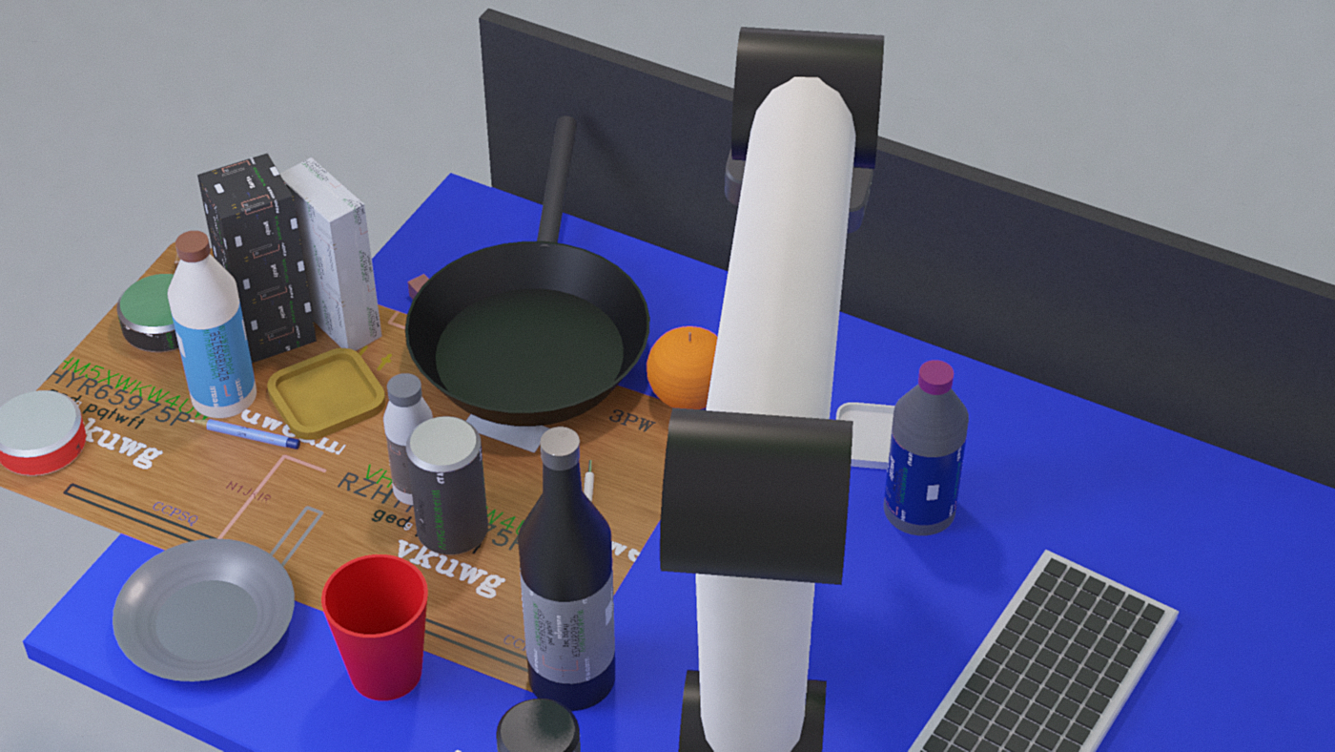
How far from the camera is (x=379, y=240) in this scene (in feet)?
11.383

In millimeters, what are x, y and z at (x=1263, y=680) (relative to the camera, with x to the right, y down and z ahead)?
(517, 264, 1910)

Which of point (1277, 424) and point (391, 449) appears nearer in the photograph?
point (391, 449)

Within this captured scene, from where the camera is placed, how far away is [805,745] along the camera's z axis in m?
1.625

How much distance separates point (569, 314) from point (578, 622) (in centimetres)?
49.6

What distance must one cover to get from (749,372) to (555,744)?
49.9cm

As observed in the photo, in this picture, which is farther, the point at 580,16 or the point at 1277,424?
the point at 580,16

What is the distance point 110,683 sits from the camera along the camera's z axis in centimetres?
191.3

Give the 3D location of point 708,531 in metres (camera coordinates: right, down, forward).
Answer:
(0.023, 0.089, 1.259)

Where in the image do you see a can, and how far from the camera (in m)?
(447, 485), 1.934 m

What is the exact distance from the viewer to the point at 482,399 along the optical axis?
2.139 metres

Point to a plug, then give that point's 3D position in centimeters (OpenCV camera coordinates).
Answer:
[589,481], at (-7.3, 9.9, 205.9)

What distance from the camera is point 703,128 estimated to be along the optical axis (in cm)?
228.9

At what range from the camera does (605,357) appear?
85.76 inches

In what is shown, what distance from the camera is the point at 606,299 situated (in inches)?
87.37

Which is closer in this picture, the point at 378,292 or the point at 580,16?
the point at 378,292

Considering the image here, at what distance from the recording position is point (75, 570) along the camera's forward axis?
300.5 centimetres

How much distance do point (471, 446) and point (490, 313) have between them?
0.312 m

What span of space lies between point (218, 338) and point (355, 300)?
15.2cm
